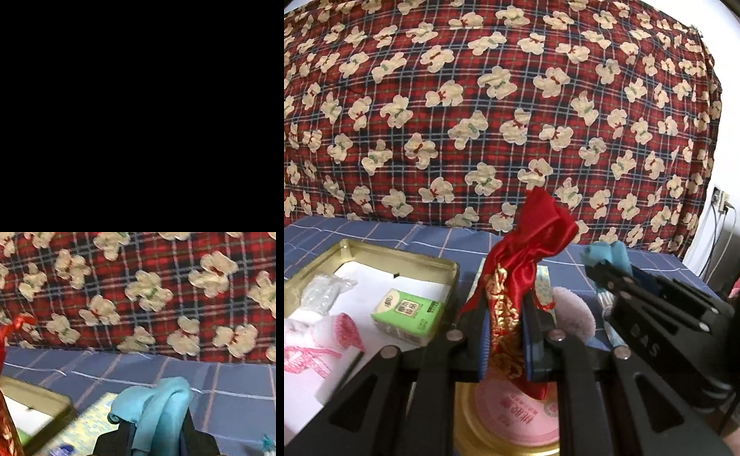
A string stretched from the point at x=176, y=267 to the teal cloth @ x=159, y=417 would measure 33 centimetres.
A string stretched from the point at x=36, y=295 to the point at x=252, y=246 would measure 40 centimetres.
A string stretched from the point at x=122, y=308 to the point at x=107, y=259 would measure 9 centimetres.
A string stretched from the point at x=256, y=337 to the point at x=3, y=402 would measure 39 centimetres.
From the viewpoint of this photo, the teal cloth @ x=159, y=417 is 10 centimetres away.
